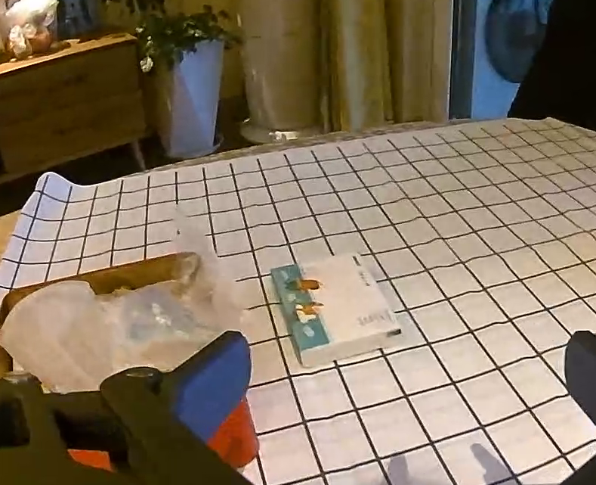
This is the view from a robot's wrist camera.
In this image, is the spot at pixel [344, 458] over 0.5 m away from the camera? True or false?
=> false
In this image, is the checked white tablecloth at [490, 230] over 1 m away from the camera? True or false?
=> false
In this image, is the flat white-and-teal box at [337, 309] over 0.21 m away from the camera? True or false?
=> true
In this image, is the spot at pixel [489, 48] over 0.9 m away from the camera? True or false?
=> true
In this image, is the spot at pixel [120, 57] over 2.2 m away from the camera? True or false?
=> false
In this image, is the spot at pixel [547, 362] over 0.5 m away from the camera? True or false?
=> false
